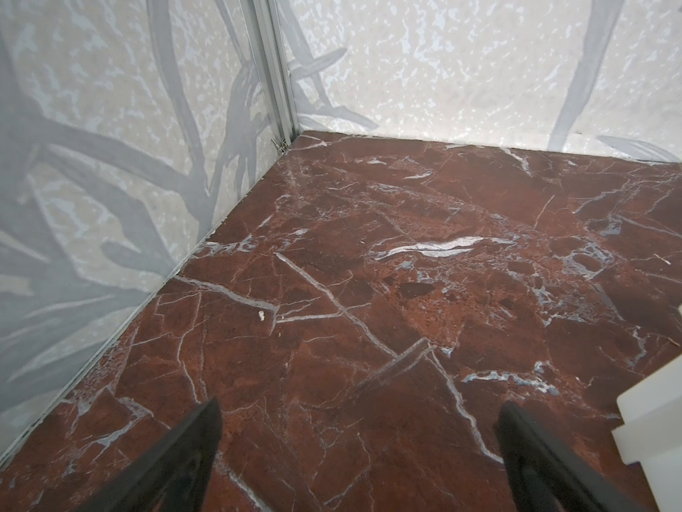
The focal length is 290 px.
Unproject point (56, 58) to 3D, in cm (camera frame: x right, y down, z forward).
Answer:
(-20.6, -13.4, 22.1)

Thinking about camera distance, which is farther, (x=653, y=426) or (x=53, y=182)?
(x=53, y=182)

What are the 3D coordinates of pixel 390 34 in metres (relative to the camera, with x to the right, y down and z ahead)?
(0.063, -0.259, 0.356)

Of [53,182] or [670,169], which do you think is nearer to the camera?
[53,182]

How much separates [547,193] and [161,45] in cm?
40.9

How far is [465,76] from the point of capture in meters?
0.354

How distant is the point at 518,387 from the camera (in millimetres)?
170

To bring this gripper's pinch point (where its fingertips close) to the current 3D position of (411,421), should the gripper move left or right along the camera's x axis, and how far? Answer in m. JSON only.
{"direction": "right", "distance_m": 0.036}

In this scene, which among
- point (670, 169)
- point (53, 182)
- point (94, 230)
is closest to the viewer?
point (53, 182)

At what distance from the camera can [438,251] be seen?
250 mm

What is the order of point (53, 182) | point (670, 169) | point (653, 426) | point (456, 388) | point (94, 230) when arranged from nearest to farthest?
1. point (653, 426)
2. point (456, 388)
3. point (53, 182)
4. point (94, 230)
5. point (670, 169)

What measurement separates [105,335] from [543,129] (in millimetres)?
540

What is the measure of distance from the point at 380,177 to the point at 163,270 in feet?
0.864

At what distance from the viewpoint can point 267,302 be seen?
0.771 feet

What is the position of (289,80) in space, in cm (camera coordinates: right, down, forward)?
(-7.6, -24.5, 43.6)

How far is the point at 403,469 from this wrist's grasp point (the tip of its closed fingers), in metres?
0.085

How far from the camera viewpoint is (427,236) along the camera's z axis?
0.264 metres

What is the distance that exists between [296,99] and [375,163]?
0.189 meters

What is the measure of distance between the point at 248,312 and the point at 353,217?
0.132m

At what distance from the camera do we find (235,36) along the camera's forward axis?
14.42 inches

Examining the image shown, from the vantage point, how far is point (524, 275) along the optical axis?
22.3 centimetres

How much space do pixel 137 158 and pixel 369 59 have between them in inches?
11.67

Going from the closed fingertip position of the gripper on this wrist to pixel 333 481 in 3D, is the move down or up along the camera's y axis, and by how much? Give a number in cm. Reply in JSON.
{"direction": "down", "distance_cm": 6.1}

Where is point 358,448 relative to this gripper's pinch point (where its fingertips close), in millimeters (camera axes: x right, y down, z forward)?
(5, 50, 67)

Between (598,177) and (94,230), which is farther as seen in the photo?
(598,177)

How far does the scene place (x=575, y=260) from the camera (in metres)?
0.227

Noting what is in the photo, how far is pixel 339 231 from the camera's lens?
0.920 ft
